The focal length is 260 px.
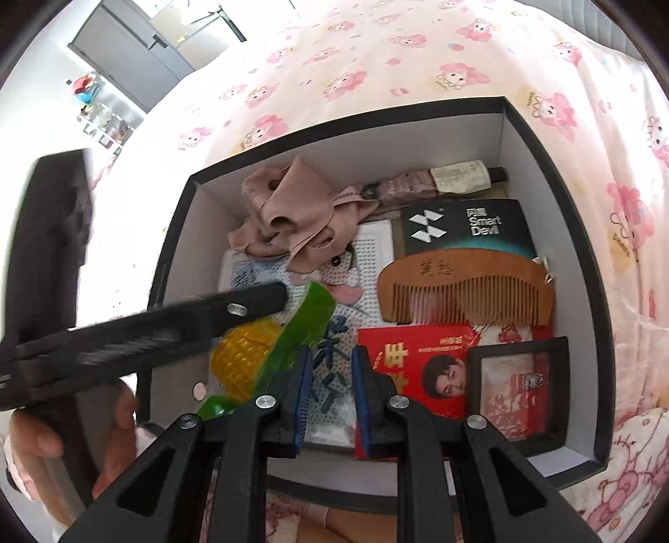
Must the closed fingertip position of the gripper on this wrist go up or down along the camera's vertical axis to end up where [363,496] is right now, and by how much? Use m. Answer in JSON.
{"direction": "down", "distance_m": 0.062}

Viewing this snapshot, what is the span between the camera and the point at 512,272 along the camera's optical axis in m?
0.14

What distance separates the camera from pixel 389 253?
18.8cm

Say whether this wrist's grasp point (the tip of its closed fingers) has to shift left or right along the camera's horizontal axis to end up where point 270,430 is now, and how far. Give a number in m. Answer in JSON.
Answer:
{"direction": "left", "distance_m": 0.020}

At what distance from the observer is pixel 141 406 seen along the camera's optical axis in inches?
5.81

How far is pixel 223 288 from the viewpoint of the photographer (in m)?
0.24

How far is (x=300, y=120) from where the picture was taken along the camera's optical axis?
1.085 ft

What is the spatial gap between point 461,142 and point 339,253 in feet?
0.46

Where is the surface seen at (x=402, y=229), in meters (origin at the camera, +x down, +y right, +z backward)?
(-0.043, 0.055, -0.192)

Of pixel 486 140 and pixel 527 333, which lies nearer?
pixel 527 333

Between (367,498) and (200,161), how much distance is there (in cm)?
50.8

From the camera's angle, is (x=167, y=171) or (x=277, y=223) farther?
(x=167, y=171)

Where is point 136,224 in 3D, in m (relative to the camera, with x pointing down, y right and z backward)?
(-0.137, -0.434, -0.440)

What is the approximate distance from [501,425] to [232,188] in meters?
0.30

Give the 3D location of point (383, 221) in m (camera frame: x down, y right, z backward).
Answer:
(-0.052, 0.042, -0.199)

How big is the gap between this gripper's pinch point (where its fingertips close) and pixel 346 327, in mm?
51

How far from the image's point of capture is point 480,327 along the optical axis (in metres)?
0.14

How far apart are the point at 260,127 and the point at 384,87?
21.0 cm

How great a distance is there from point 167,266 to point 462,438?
23.8 centimetres

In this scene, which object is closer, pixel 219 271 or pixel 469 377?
pixel 469 377

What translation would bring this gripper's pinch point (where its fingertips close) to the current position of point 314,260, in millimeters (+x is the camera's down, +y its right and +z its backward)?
(-55, -13, -54)

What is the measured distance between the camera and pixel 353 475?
11.7 centimetres

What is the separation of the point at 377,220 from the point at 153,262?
0.37 meters

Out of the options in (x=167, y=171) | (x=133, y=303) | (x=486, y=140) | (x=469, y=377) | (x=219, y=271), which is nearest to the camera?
(x=469, y=377)

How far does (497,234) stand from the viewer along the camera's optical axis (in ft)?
0.52

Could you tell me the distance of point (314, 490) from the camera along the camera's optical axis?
0.10 m

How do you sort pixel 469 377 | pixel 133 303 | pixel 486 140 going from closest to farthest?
pixel 469 377 < pixel 486 140 < pixel 133 303
